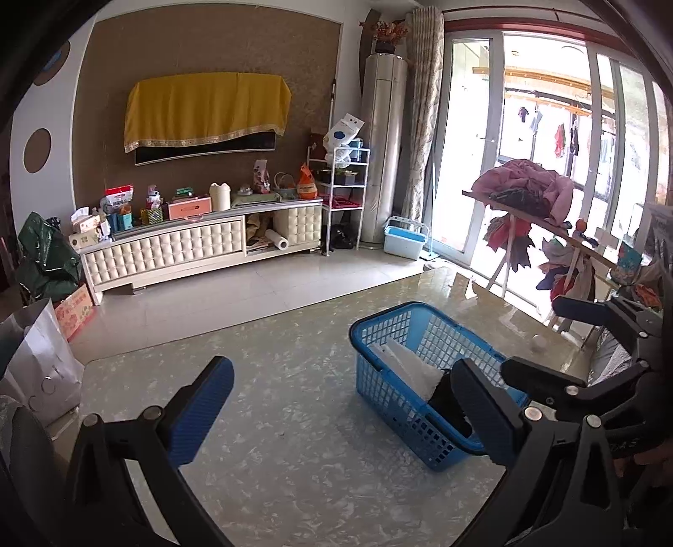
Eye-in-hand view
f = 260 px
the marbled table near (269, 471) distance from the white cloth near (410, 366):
25 cm
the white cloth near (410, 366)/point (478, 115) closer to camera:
The white cloth near (410, 366)
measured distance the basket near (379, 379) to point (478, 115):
214 cm
